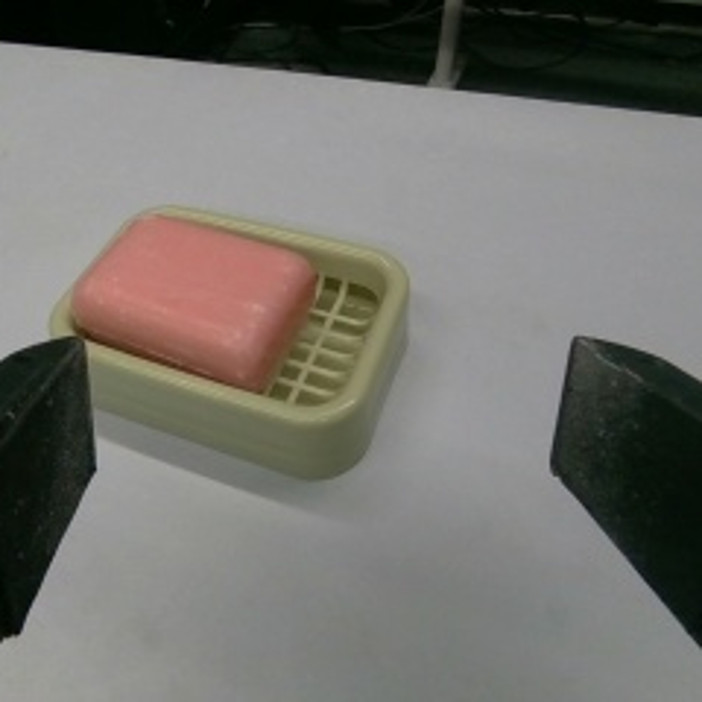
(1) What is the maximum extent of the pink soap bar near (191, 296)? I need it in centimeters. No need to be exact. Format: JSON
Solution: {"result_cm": 8}
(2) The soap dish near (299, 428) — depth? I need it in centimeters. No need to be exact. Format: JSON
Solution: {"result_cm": 20}
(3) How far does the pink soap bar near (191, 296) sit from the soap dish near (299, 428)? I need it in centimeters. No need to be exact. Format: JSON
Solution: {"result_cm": 6}
